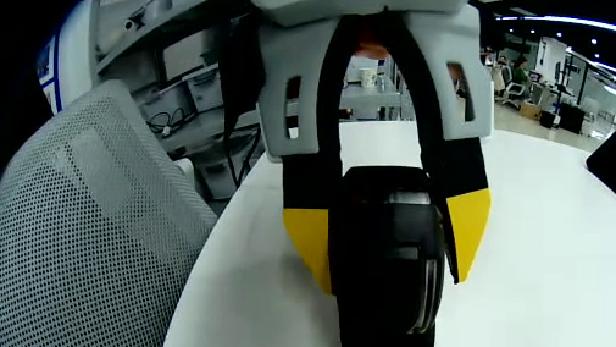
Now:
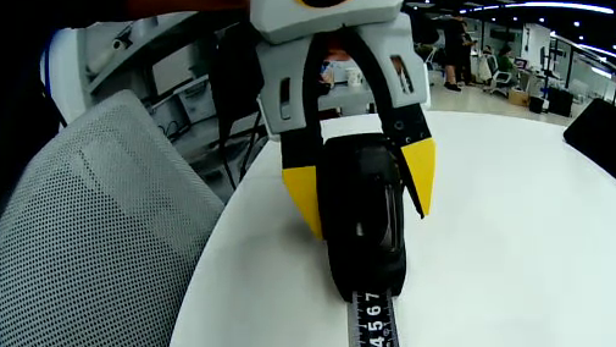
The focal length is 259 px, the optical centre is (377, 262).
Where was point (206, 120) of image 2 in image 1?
[213, 110]
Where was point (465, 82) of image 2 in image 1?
hidden
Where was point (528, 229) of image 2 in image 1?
[554, 276]
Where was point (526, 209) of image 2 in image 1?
[552, 251]
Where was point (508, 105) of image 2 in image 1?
[518, 117]
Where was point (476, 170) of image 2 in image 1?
[500, 199]
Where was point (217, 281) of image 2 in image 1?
[205, 315]
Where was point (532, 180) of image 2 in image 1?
[557, 214]
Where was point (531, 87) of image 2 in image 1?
[543, 101]
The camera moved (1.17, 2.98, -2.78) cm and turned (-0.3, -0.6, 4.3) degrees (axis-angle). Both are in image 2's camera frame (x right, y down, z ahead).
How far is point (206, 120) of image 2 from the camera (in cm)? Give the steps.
In image 1: (213, 110)
Lens distortion: too large to triangulate
Depth by eye ≈ 92.6 cm
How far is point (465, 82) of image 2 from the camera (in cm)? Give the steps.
In image 1: hidden, so can't triangulate
Depth by eye ≈ 374.5 cm
